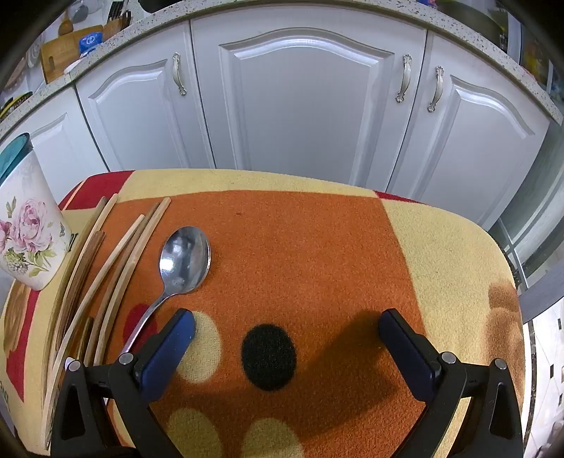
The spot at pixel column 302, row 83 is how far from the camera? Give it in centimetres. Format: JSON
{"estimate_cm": 32.1}
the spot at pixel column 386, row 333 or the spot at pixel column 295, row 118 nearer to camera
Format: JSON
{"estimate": "spot at pixel column 386, row 333"}
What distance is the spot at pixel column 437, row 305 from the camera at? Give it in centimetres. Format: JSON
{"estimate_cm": 11.0}
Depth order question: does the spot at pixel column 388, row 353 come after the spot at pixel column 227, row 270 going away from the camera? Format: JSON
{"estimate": false}
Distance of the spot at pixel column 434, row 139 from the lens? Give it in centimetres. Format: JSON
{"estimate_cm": 34.3}
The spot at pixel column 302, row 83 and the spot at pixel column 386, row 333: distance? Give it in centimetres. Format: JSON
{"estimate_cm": 42.2}
